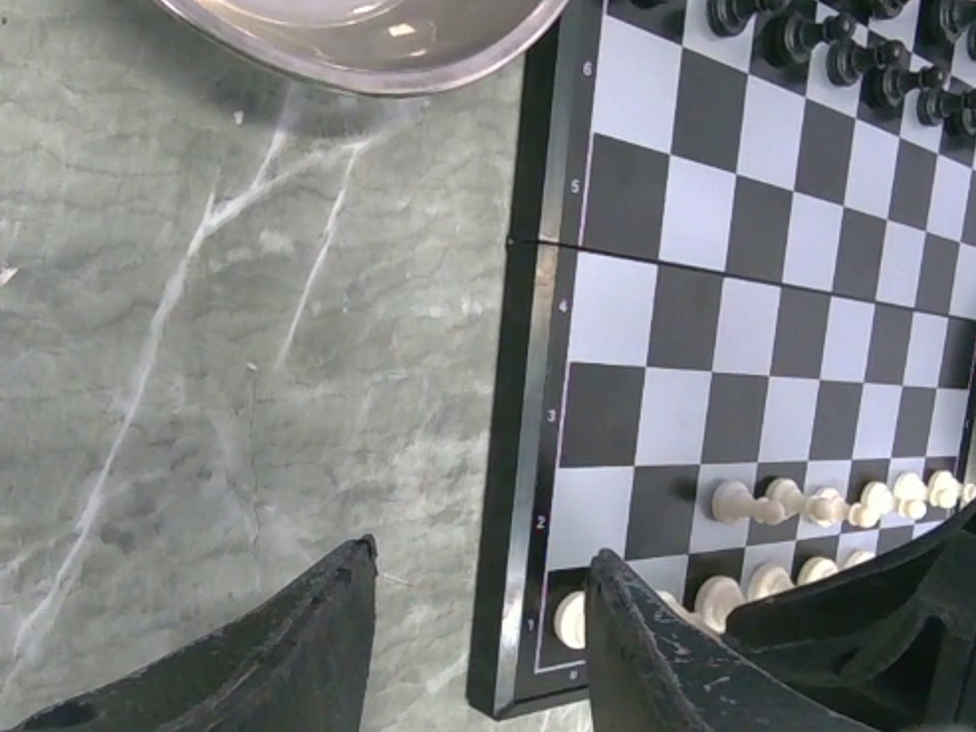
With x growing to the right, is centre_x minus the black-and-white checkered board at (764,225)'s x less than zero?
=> Yes.
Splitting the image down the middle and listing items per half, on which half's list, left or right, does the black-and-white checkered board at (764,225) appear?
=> Right.
